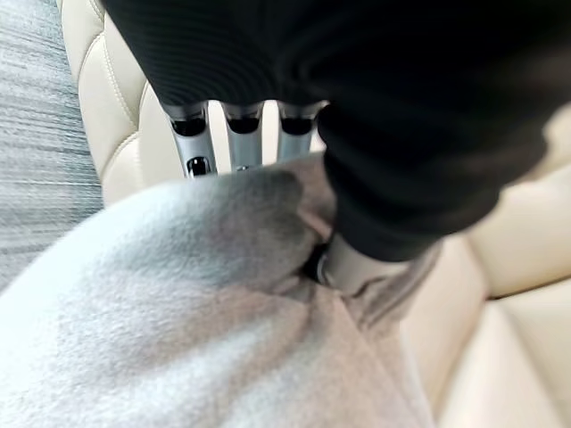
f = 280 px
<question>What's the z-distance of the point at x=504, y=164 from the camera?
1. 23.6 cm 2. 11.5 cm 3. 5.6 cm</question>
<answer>3</answer>
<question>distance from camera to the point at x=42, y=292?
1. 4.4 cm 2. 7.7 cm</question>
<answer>2</answer>
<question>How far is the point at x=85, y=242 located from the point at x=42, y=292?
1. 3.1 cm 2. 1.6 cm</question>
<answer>2</answer>
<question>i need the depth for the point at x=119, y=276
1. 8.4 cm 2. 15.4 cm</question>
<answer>1</answer>
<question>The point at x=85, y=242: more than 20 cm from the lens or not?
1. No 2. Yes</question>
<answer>1</answer>
